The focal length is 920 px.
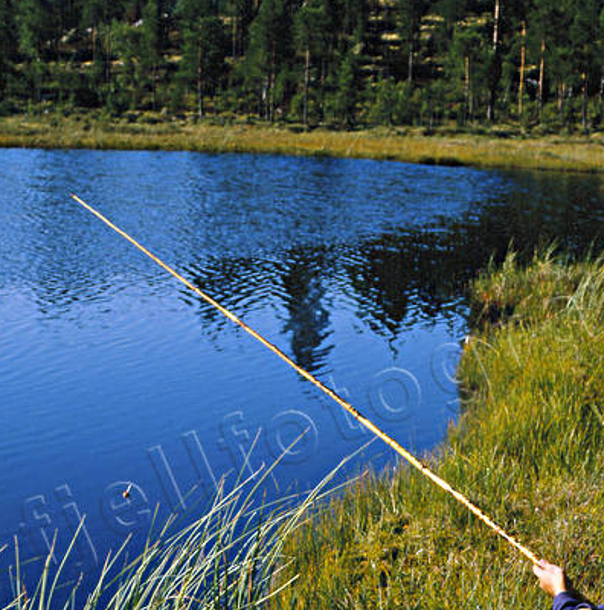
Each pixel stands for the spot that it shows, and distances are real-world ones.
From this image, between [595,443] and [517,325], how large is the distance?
5.46 metres

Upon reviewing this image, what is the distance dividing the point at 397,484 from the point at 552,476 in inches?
42.8

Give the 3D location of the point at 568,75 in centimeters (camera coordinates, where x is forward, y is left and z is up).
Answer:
(6778, -1953, 1682)

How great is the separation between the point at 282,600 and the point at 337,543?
79 cm

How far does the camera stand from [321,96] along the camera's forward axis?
70344mm

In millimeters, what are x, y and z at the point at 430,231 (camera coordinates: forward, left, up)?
(22755, -3174, 1812)

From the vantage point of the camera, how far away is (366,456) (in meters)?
8.03

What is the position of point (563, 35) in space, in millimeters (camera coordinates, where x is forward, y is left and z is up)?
(70477, -19886, 20403)

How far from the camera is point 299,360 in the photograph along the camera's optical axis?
11788mm

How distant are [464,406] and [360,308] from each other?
18.1 feet

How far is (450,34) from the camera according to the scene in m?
76.0

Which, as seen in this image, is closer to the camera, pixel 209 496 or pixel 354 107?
pixel 209 496

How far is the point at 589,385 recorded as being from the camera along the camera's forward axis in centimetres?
791

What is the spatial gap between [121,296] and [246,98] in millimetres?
58430

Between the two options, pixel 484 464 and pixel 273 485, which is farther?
pixel 273 485

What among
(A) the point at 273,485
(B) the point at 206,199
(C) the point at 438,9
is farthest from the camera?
(C) the point at 438,9

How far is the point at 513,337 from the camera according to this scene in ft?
34.0

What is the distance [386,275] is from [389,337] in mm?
4816

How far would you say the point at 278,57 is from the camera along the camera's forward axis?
6807 cm

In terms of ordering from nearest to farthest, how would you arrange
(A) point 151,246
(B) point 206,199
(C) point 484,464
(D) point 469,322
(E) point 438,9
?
(C) point 484,464 < (D) point 469,322 < (A) point 151,246 < (B) point 206,199 < (E) point 438,9

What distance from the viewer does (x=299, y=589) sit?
501 centimetres

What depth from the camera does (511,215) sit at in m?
25.1

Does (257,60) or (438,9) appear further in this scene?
(438,9)
